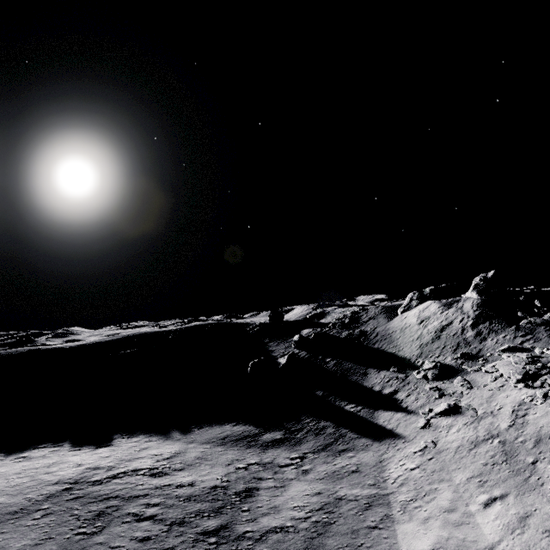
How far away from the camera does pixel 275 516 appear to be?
14078mm

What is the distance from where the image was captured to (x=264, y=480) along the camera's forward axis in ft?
56.9

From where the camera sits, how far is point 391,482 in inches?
643

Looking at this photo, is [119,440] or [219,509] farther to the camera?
[119,440]

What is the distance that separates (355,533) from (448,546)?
3804 millimetres

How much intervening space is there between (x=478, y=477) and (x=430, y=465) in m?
2.51

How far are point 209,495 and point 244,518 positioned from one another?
2.92m

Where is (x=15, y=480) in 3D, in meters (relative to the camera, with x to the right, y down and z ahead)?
(-17.24, 13.69, 18.30)

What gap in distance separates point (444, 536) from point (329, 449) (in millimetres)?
9171

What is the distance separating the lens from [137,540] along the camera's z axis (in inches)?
496

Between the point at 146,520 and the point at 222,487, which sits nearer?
the point at 146,520

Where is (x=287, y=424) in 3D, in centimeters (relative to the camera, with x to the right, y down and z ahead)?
(112, 1346, 2469)

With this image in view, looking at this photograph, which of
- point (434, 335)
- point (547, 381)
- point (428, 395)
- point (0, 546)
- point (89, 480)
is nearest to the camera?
point (0, 546)

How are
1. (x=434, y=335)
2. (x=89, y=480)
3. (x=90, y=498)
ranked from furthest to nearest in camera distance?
(x=434, y=335) → (x=89, y=480) → (x=90, y=498)

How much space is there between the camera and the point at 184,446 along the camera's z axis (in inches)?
880

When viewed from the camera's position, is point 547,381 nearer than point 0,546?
No

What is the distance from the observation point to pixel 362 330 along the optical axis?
39.8 m

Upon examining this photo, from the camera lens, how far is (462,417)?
19.4 metres

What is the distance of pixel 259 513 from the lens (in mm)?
14375

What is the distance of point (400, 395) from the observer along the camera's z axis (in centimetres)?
2472

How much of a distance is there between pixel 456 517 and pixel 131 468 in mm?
19444

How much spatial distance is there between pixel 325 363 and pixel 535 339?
20210 mm

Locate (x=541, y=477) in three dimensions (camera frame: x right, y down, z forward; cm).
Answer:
(1301, 987, 1341)
